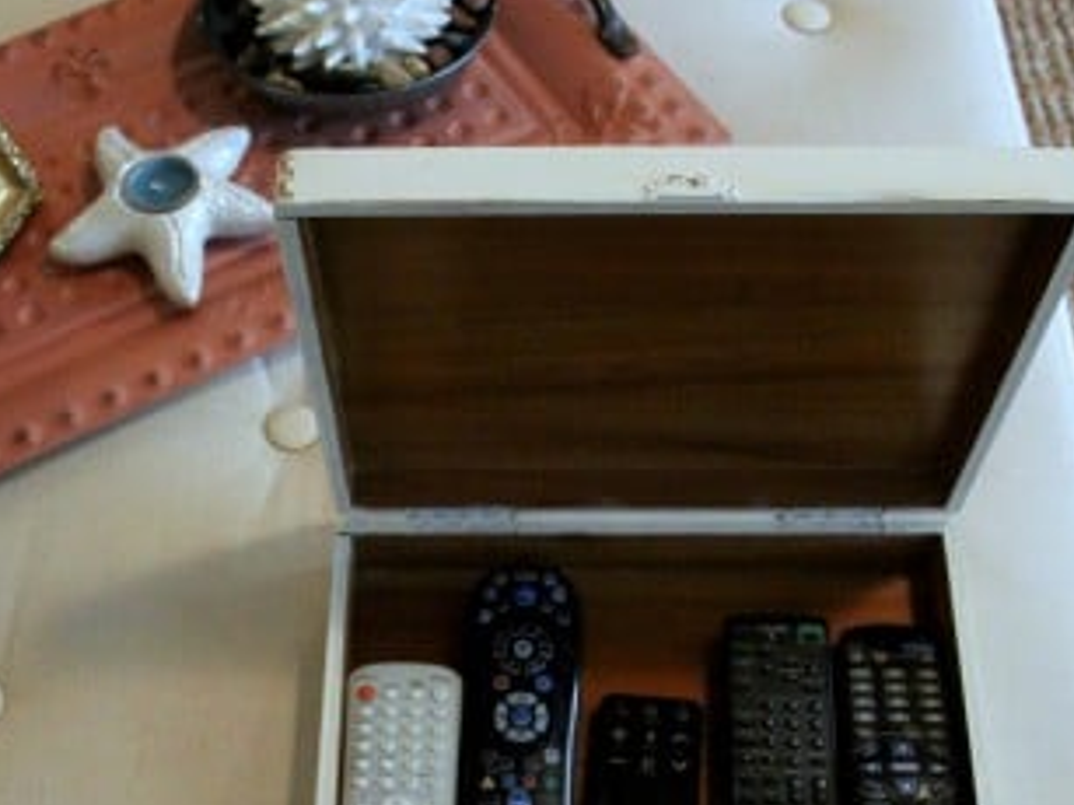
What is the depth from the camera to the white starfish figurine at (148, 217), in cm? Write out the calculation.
Edge pixels: (54, 235), (271, 234)
True size across the view ≈ 10.9 cm
Size in the image = √((271 − 54)² + (235 − 234)²) = 217 px
Focal length ≈ 1700 px
Distance = focal length × true size / size in the image = 1700 × 10.9 / 217 = 85.4 cm
